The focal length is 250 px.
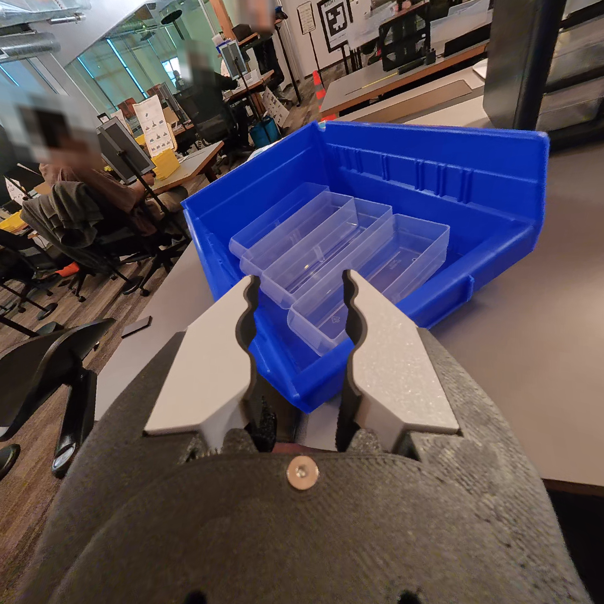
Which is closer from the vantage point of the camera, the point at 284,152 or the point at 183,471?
the point at 183,471

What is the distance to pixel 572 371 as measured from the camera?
0.155m

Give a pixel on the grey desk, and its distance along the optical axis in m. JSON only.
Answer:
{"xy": [539, 359], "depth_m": 0.165}

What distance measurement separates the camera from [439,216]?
22.8 cm

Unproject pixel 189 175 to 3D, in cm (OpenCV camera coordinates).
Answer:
(-89.6, -100.4, 201.4)

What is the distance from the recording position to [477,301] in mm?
206

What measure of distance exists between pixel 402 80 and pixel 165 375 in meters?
1.861

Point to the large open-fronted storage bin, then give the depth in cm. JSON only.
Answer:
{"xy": [490, 170], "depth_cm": 17.5}

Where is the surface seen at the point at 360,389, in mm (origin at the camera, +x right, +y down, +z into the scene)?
(16, 25, 71)

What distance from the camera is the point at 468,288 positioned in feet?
0.530

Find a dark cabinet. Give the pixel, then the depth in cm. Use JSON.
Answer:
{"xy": [536, 58], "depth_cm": 23.0}

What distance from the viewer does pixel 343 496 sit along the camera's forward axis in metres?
0.047

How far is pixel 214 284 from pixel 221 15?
6.657 m

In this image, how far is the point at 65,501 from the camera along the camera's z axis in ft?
0.163

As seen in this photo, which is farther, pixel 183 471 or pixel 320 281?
pixel 320 281

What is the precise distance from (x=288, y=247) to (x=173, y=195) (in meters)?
2.271

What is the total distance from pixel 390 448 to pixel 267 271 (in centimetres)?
22.1

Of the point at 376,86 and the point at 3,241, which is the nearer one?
the point at 376,86

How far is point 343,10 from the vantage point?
2.026m

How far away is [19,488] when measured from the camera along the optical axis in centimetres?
139.3
